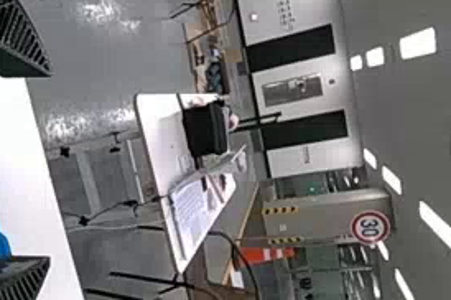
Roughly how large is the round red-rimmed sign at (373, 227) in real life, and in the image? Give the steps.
Real span ≈ 47.7 cm
Opposite edges: (351, 227), (390, 227)
Span in pixels = 390 - 351 = 39 px
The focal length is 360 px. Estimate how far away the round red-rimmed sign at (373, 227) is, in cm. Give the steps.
Depth = focal length · real span / span in pixels = 360 · 47.7 / 39 = 440.3 cm
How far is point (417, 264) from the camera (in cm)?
595.9
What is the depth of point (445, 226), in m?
4.496
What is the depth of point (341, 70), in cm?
929.6
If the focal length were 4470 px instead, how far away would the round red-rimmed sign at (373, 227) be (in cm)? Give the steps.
Depth = focal length · real span / span in pixels = 4470 · 47.7 / 39 = 5467.2 cm
